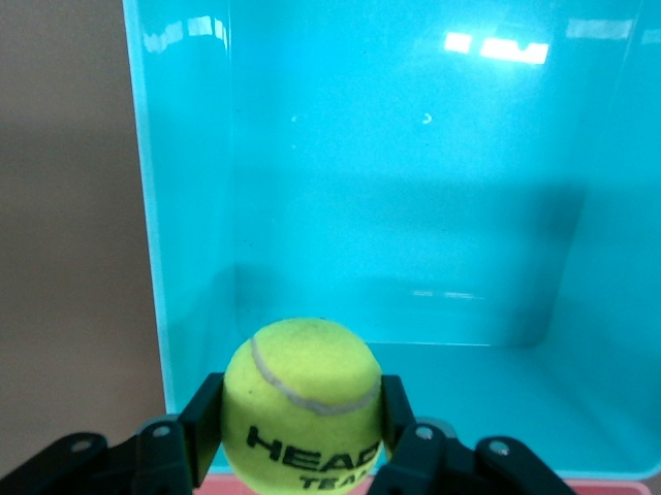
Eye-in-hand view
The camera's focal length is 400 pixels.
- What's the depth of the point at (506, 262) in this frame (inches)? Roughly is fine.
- About 11 inches.
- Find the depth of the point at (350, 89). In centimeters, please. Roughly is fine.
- 23 centimeters or so.
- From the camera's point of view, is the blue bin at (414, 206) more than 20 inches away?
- Nope
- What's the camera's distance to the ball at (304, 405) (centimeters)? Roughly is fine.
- It's about 12 centimeters away.
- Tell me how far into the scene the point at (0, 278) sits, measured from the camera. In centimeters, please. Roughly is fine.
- It's roughly 26 centimeters from the lens.
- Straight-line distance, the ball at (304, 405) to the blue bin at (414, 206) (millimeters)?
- I get 163 millimeters.
